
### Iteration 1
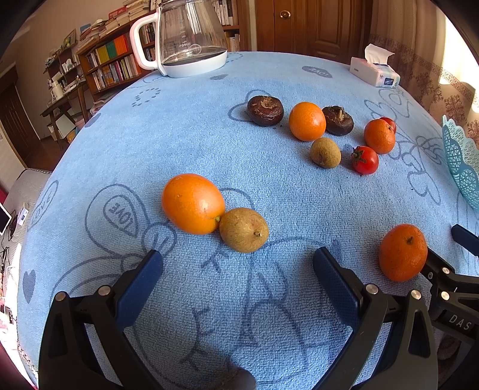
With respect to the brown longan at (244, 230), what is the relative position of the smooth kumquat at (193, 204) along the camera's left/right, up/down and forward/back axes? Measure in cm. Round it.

3 to the left, then 1 up, then 0 forward


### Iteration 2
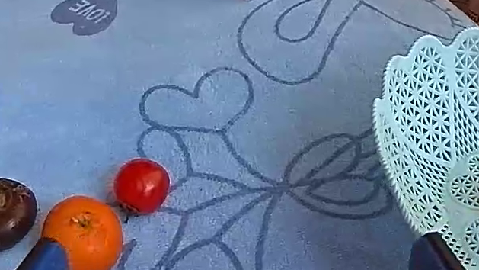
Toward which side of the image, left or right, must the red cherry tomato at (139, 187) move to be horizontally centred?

right

